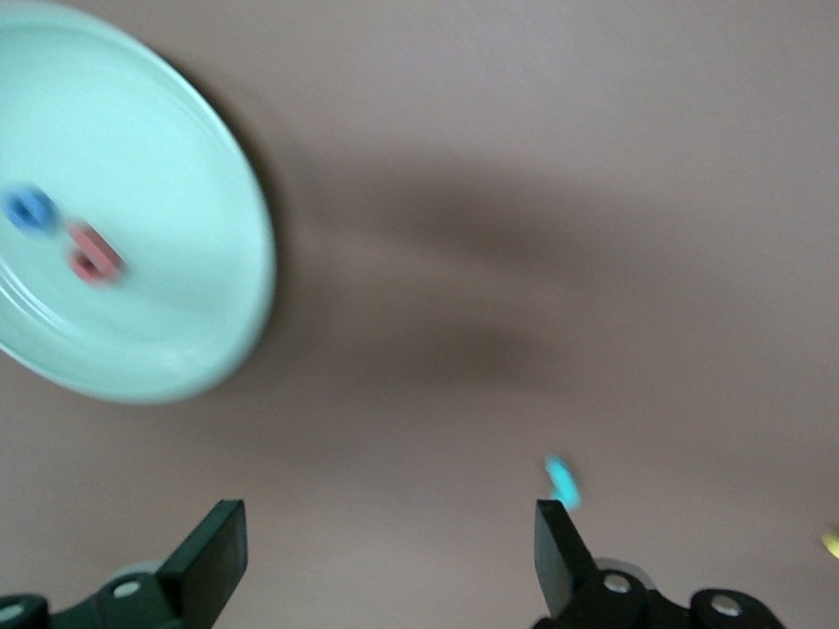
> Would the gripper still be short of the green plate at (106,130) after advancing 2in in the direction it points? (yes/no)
Yes.
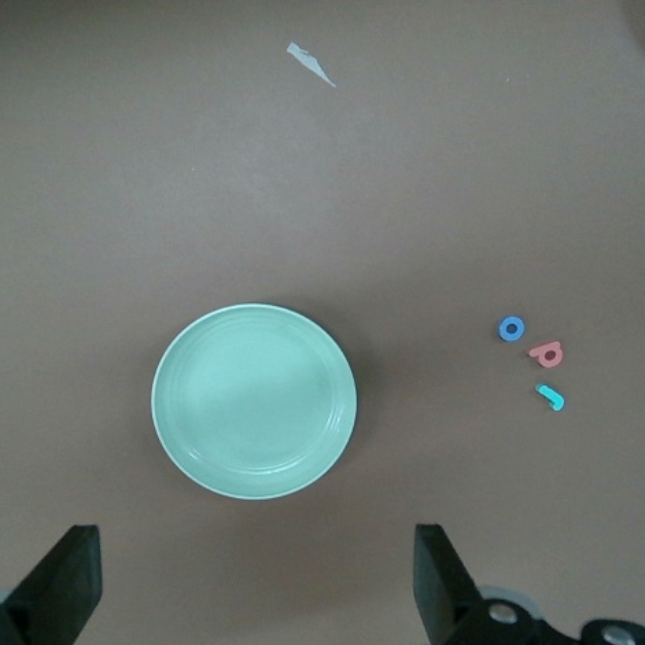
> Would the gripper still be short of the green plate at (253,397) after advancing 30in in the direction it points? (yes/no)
No.
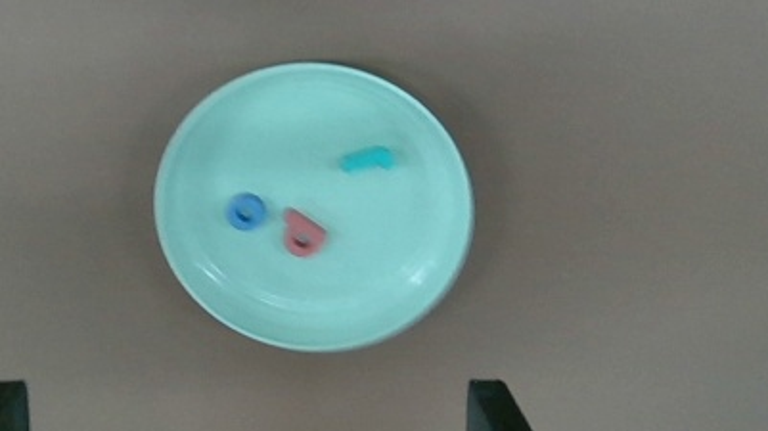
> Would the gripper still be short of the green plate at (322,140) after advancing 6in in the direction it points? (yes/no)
Yes.
